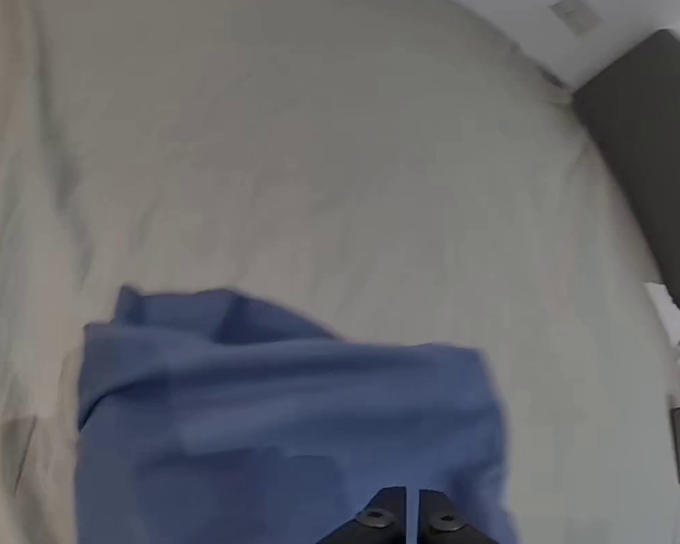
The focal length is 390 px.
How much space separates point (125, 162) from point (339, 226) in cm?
15.6

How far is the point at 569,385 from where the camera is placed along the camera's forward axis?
326mm

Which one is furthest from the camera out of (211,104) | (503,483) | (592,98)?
(592,98)

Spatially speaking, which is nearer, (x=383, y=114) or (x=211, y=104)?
(x=211, y=104)

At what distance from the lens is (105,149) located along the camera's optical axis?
0.228 meters

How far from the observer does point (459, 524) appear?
2.88 inches

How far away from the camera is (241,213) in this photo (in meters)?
0.254

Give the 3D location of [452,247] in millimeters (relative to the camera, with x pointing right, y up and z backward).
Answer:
(99, 22, -336)

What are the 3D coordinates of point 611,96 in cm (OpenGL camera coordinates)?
(90.2, 65.8, -105.8)

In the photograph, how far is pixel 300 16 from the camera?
0.428 metres

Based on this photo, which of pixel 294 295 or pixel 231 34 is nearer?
pixel 294 295

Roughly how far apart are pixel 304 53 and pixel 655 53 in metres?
1.355

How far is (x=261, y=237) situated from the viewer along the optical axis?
0.252 m

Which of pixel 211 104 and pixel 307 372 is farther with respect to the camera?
pixel 211 104

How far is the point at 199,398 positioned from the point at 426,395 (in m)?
0.139

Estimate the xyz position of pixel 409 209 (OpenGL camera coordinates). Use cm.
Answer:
(5.9, 5.5, -33.4)

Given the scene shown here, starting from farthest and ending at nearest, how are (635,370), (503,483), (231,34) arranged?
1. (635,370)
2. (231,34)
3. (503,483)

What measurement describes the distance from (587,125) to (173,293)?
1175 mm

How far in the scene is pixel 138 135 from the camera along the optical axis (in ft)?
0.805

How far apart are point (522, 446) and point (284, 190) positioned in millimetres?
269

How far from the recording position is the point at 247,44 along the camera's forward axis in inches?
13.83

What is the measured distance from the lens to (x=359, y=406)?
8.47 inches

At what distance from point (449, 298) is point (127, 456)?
249 millimetres
